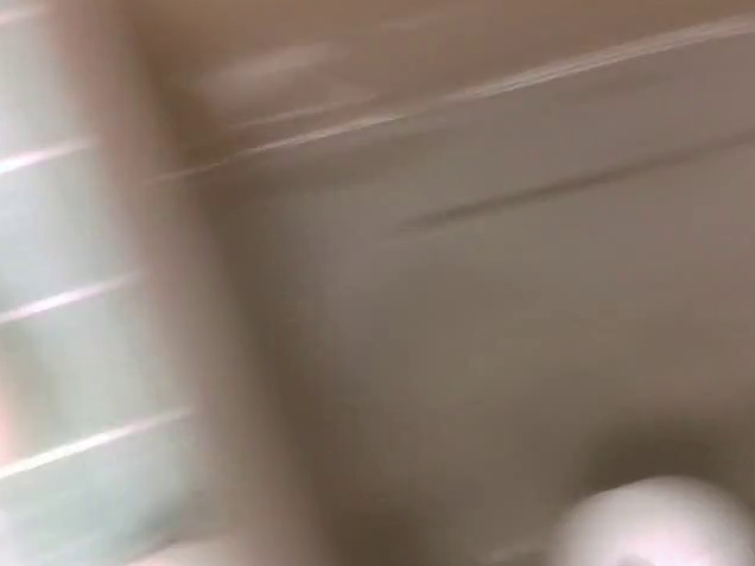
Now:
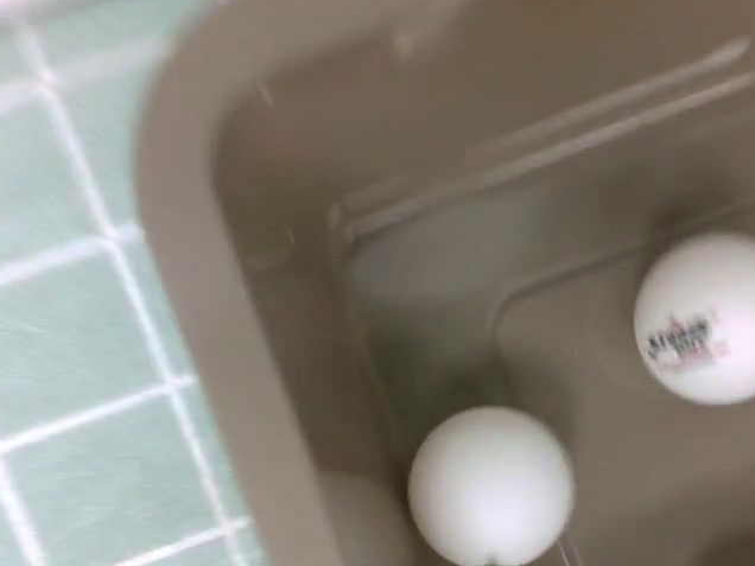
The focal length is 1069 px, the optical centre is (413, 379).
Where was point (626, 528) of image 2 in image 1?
[483, 442]
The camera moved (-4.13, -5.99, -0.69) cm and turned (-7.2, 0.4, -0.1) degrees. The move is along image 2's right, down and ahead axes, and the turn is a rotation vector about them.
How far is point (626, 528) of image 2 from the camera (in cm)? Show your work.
Match in image 1: (483, 442)
Lens distortion: small
With the camera's turn undone = (483, 442) rotated by (7.2, -0.4, 0.1) degrees = (476, 308)
Shift in y = 308 − 528 = -220 px
Pixels from centre = 308 − 379 = -71 px
Depth = (focal length × move down − pixels from centre × move ahead) / shift = (1069 × (-5.99) − (-71) × (-0.69)) / (-220) = (-6403.31 − 48.99) / (-220) = -6452.3 / (-220) = 29.3 cm
